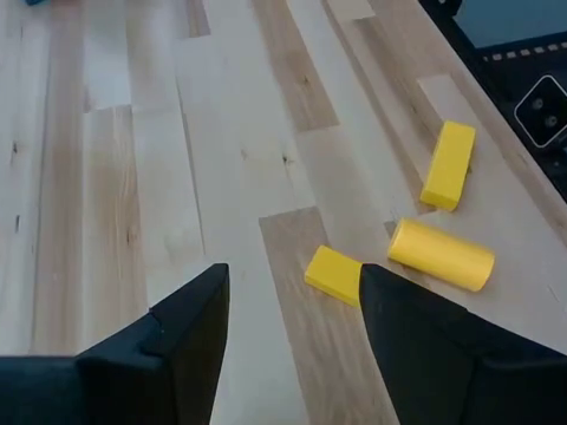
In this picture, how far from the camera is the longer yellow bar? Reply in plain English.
Relative to the camera, the longer yellow bar sits at a depth of 28.9 cm.
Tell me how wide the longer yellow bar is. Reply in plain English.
A gripper closing on the longer yellow bar needs an opening of about 2.7 cm.
